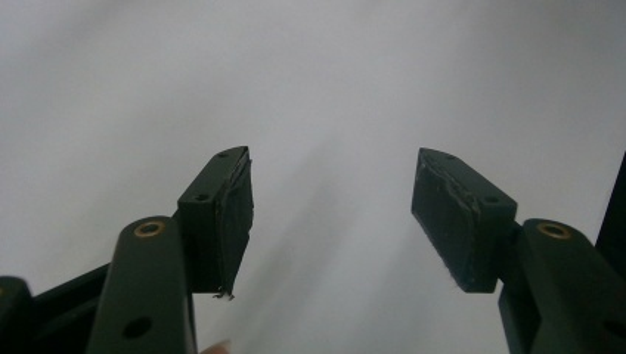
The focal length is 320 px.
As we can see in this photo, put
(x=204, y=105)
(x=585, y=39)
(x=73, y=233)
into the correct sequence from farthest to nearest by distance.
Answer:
1. (x=585, y=39)
2. (x=204, y=105)
3. (x=73, y=233)

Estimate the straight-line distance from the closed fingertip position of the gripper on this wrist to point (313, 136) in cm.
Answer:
7.1

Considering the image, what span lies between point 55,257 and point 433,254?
176 mm

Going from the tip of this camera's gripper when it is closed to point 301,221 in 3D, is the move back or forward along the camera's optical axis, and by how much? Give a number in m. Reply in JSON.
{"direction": "forward", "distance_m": 0.052}

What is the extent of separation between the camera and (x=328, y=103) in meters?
0.185

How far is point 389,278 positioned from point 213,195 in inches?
4.23

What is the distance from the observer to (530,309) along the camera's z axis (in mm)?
66

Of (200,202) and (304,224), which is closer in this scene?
(200,202)

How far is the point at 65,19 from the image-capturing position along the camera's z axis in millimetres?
186

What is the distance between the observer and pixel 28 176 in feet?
0.501

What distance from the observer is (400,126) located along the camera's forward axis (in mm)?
185

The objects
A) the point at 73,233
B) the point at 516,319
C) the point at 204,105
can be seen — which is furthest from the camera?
the point at 204,105

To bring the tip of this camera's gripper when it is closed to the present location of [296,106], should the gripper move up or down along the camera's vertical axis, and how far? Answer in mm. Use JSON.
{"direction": "up", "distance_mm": 35}

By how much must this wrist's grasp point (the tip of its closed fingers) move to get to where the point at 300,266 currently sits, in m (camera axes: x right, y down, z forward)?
(-0.011, 0.047, 0.044)

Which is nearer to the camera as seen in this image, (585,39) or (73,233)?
(73,233)

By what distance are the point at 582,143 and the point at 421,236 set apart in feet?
0.408

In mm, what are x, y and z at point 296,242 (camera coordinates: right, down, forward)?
(-8, 32, 155)

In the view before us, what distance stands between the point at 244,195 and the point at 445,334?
0.385ft

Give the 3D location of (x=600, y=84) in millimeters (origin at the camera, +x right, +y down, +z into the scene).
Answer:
(191, -62, 212)

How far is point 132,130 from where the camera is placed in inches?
6.55

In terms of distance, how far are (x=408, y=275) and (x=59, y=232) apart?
164 millimetres

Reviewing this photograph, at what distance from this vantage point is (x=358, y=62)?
0.648 ft

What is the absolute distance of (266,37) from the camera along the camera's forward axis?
0.645ft

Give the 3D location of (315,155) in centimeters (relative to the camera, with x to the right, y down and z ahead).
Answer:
(0.1, -1.2, 17.3)

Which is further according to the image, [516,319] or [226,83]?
[226,83]

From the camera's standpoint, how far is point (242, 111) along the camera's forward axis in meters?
0.177

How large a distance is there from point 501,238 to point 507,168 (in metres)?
0.126
